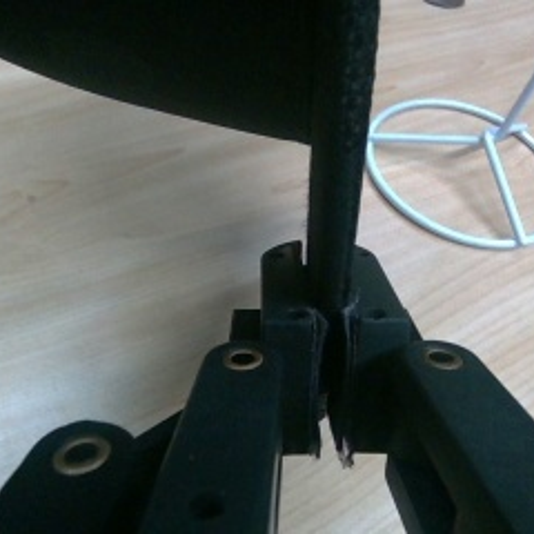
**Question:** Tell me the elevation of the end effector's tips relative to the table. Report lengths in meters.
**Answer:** The drop is 0.120 m.

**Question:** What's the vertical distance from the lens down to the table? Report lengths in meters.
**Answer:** It's 0.211 m up.

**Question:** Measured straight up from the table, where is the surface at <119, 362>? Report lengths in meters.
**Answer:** Its height is 0.000 m.

